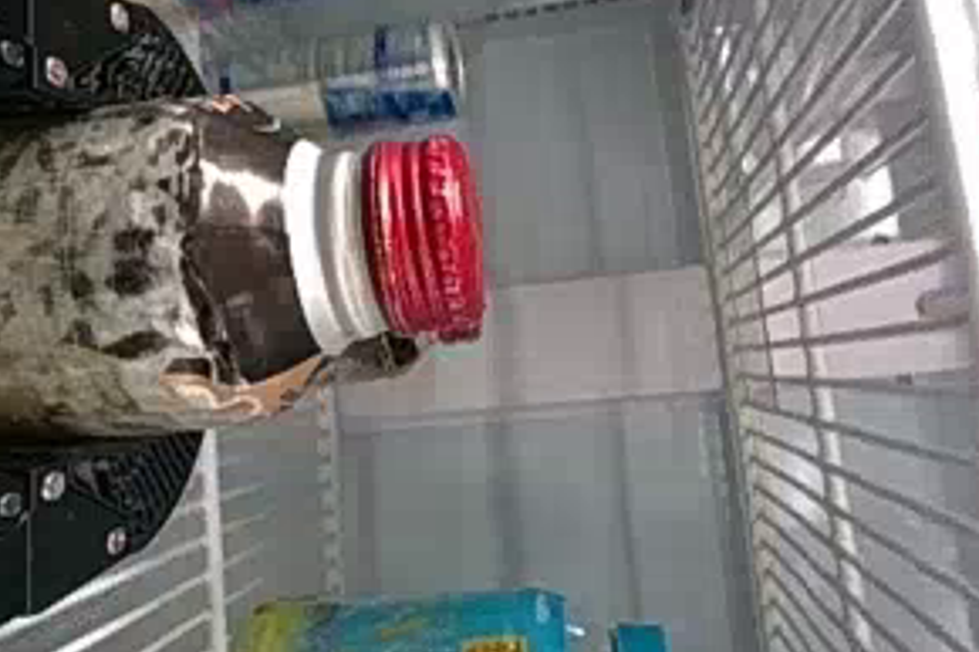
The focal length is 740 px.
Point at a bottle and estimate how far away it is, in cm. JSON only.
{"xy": [126, 268], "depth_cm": 12.3}
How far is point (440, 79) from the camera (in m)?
0.37
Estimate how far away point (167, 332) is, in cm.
12.5
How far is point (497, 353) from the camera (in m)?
0.51
